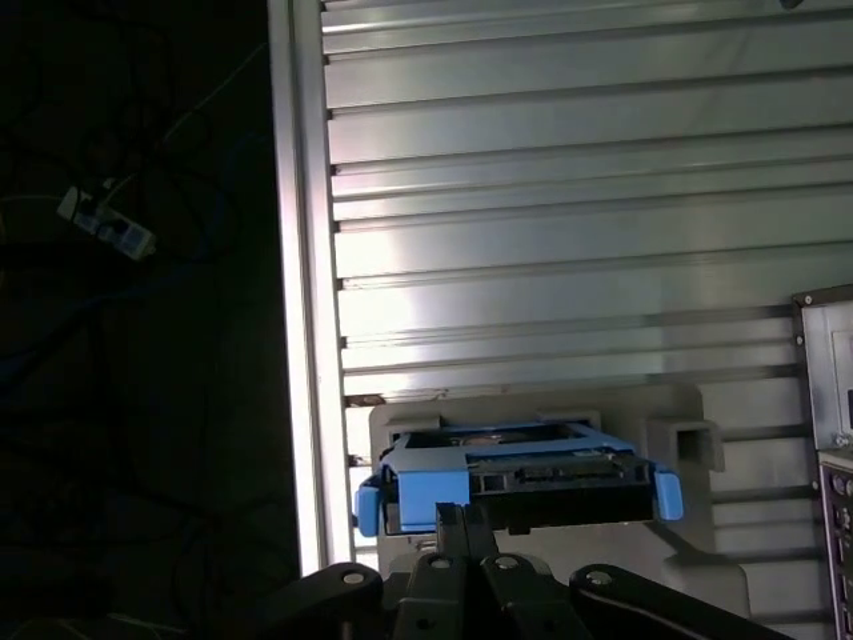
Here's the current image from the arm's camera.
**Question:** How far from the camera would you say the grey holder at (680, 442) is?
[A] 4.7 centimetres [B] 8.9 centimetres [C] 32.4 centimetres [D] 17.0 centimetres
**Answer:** C

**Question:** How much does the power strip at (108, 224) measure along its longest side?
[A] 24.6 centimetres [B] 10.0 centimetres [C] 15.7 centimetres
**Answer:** A

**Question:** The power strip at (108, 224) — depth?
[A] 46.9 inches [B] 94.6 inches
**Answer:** A

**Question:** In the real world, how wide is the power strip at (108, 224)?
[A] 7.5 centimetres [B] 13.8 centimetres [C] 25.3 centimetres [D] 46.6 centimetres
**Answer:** A

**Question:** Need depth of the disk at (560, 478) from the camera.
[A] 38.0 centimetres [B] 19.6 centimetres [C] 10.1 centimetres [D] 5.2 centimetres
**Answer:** B

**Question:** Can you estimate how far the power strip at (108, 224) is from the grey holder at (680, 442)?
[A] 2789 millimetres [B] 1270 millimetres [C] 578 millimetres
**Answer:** B

